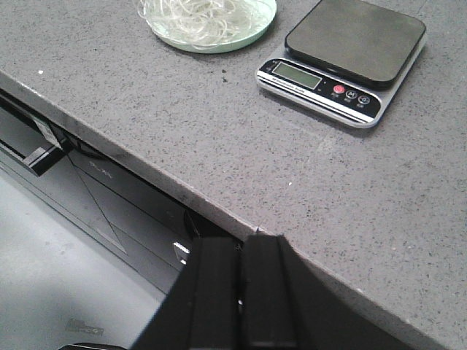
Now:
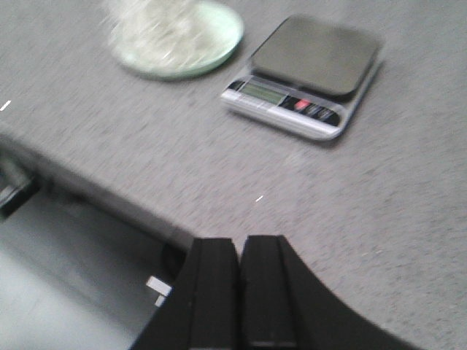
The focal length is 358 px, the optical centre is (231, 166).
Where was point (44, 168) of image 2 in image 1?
[77, 138]
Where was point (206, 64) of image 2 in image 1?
[240, 41]
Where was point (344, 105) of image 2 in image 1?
[382, 93]
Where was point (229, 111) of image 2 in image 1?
[262, 91]
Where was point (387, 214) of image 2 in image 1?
[421, 209]
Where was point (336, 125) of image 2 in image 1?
[373, 113]
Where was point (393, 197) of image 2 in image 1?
[428, 191]
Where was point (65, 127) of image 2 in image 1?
[98, 98]
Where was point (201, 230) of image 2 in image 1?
[230, 210]
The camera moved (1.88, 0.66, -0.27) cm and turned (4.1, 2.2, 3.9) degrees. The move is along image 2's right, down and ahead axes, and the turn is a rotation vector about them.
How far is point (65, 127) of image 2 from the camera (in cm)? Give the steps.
In image 1: (98, 98)
Lens distortion: small
With the camera's turn undone = (98, 98) rotated by (-4.1, -2.2, -3.9) degrees = (80, 133)
Parallax in x = 80 - 65 = 15 px
Pixels from centre = 80 - 231 = -151 px
Depth = (focal length · move right - pixels from centre · move ahead) / parallax = (358 · 1.88 - (-151) · (-0.27)) / 15 = (673.04 - 40.77) / 15 = 632.27 / 15 = 42.2 cm
